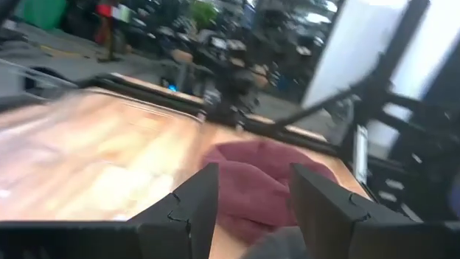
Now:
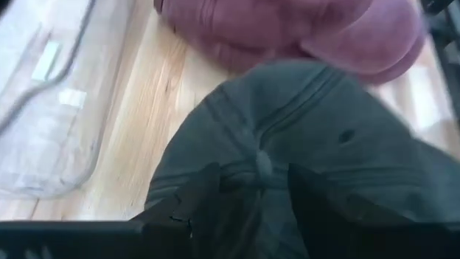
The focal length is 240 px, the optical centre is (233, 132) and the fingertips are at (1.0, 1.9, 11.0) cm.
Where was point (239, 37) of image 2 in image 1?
[259, 217]
